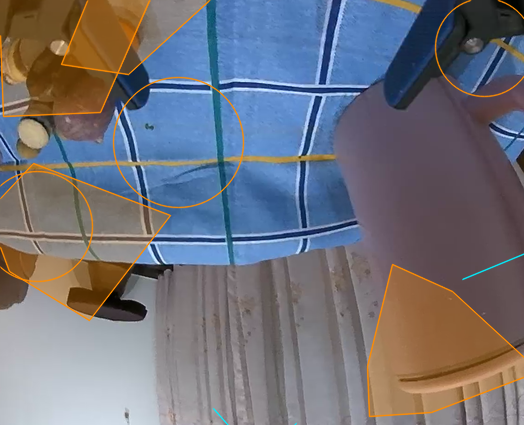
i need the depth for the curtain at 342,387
86.3 cm
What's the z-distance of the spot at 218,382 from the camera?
136.9 cm
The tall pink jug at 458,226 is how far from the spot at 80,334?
260.0 cm
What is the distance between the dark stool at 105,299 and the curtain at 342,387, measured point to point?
155.2 cm
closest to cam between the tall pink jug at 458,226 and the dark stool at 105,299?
The tall pink jug
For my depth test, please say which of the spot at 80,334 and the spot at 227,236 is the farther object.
The spot at 80,334
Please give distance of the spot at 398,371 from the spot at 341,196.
18.8 cm
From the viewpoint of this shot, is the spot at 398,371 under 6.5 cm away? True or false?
False
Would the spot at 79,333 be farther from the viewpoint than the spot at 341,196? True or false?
True
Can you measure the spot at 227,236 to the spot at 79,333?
240.8 cm
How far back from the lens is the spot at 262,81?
18.4 cm
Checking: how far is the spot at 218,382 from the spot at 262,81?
160.1 cm
